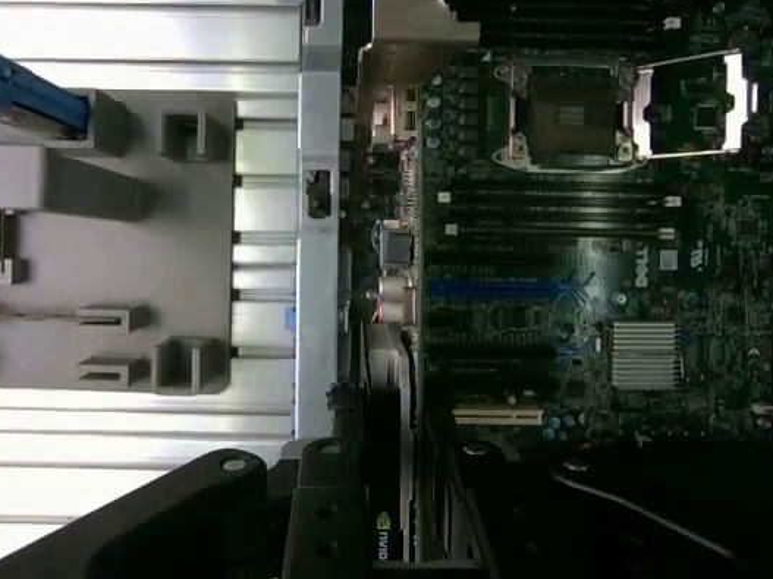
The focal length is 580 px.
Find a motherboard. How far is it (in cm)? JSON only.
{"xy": [593, 219], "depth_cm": 38.1}
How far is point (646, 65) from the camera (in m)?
0.38
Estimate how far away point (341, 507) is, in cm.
8.6
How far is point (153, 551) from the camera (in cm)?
8.3
